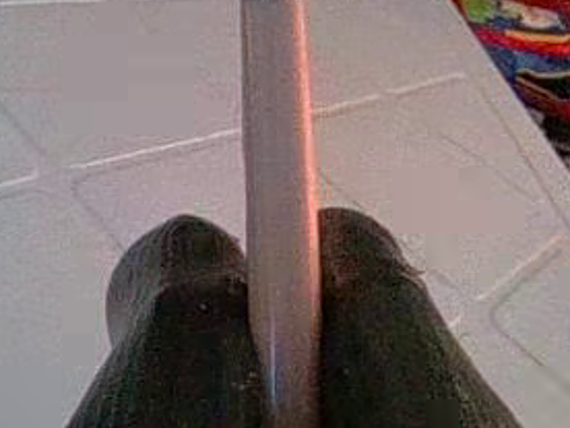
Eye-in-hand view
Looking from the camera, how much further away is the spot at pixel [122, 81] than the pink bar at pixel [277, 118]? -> 8.4 inches
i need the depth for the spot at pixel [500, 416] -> 2.7 inches
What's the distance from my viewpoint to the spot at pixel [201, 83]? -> 12.7 inches
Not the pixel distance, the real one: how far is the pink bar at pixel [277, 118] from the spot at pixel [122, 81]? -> 8.8 inches
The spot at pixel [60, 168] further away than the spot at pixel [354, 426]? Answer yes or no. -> yes
